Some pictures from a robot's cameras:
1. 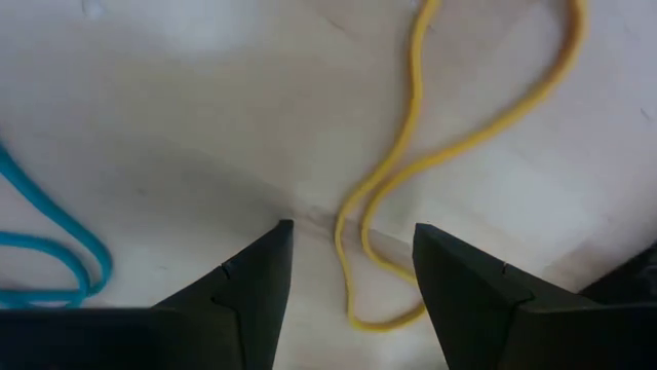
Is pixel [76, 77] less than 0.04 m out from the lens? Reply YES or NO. NO
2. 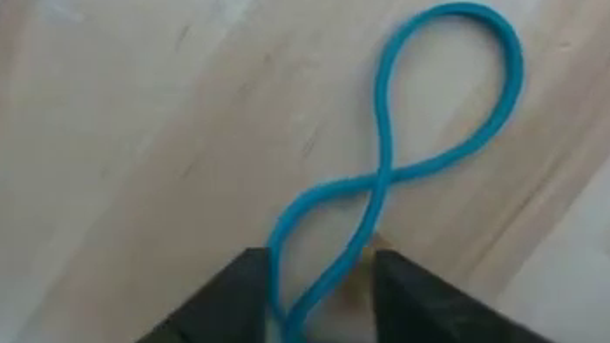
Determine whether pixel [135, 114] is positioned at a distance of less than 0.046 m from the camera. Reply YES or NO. NO
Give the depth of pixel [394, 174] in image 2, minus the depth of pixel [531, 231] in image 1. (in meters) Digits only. -0.027
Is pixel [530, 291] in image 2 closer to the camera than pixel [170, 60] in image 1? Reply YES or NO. NO
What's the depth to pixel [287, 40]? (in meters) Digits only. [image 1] 0.069
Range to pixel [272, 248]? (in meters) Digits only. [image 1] 0.084
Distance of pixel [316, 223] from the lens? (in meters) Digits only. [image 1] 0.100
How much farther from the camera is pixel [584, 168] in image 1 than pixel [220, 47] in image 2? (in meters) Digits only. 0.020
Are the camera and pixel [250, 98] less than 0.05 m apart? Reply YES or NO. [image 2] NO
